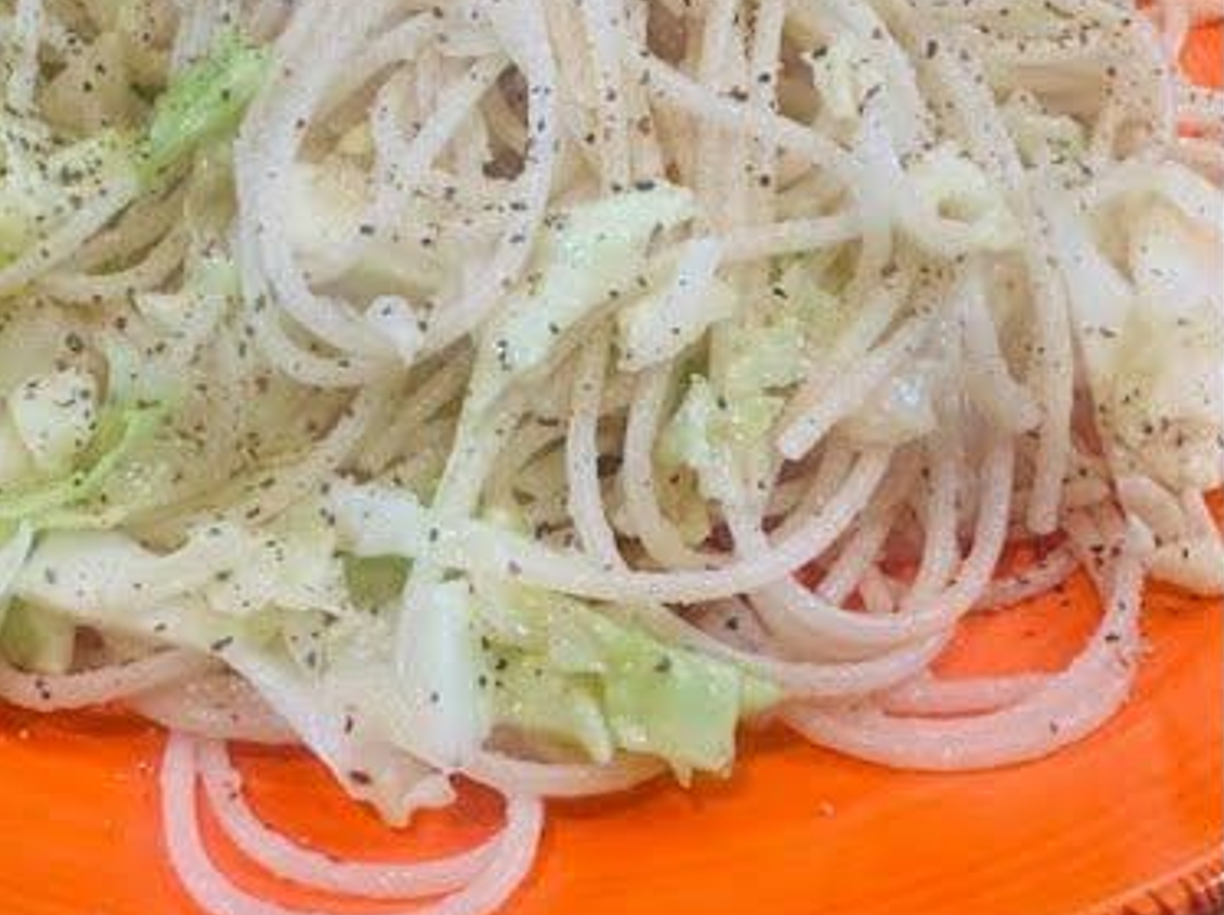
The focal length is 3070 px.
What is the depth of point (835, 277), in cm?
48.3
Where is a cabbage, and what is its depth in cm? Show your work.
Position in the image: (621, 680)
Edge pixels: (477, 614), (736, 729)
Size in the image = sqrt((736 - 477)^2 + (729 - 614)^2) = 283 px
Physical size ≈ 4.0 cm
Depth = focal length * physical size / size in the image = 3070 * 4.0 / 283 = 43.4 cm
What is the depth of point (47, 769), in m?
0.436
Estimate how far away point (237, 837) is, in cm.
42.5
